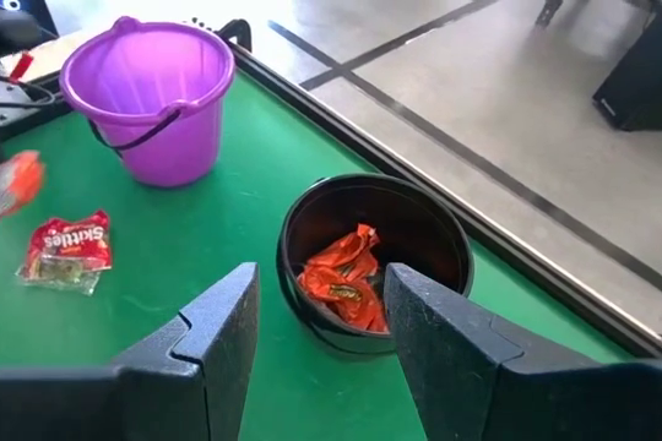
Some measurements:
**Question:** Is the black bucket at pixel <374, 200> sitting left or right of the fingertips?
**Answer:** Right

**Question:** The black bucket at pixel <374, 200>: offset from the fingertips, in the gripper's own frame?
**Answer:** Right 6.2 cm, down 5.7 cm, forward 25.0 cm

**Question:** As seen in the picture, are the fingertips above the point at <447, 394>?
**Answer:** Yes

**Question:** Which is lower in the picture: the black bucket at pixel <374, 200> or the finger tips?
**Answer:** The finger tips

